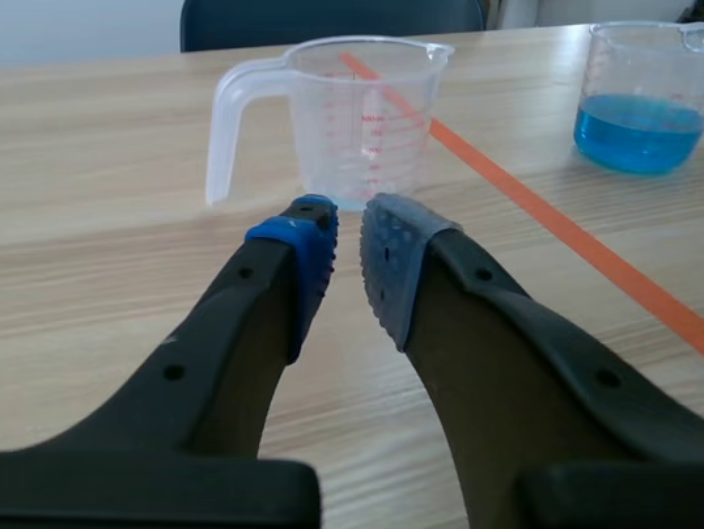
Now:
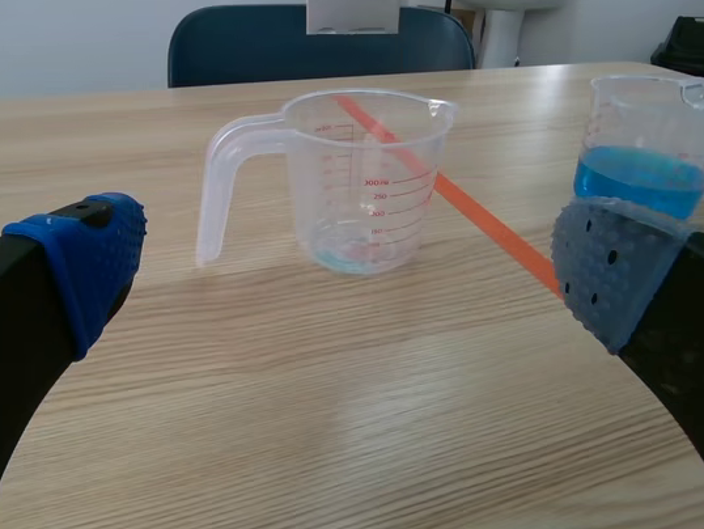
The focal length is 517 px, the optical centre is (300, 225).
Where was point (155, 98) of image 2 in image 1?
[166, 63]
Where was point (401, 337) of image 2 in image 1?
hidden
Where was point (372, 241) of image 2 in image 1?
[371, 179]
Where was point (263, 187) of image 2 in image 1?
[271, 139]
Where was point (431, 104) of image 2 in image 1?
[428, 48]
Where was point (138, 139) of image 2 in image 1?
[151, 98]
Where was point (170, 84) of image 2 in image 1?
[183, 49]
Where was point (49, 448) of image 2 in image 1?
[72, 354]
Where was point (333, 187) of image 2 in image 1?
[332, 125]
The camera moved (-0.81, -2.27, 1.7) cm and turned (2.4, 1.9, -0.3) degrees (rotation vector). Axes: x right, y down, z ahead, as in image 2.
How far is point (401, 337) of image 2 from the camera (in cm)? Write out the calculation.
In image 1: hidden, so can't triangulate
Depth ≈ 25.6 cm
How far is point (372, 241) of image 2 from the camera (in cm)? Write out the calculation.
In image 1: (371, 179)
Lens distortion: small
Without the rotation = (371, 179) rotated by (-2.4, -1.9, 0.3) degrees = (354, 201)
Disparity in y = 201 − 241 = -40 px
Pixels from centre = 201 − 225 = -24 px
Depth = (focal length × move down − pixels from centre × move ahead) ÷ disparity = (517 × (-2.27) − (-24) × 1.7) ÷ (-40) = (-1173.59 − (-40.8)) ÷ (-40) = -1132.79 ÷ (-40) = 28.3 cm
